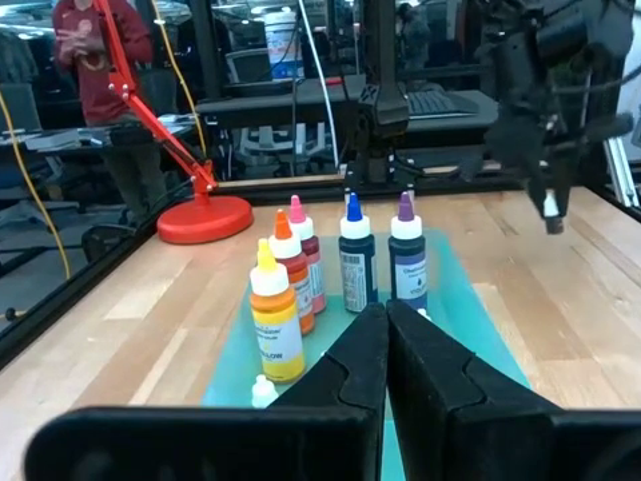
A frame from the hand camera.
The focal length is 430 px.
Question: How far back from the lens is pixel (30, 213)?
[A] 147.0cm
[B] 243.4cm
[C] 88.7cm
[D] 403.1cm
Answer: B

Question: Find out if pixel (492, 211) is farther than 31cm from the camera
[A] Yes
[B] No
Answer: A

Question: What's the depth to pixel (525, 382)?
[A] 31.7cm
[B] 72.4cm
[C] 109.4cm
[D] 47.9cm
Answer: A

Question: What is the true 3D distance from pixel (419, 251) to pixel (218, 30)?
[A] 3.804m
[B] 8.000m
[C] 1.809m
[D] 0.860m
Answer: D

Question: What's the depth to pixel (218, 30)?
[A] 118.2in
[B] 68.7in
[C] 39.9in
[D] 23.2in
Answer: C

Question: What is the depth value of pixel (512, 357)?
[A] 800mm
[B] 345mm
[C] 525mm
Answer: B

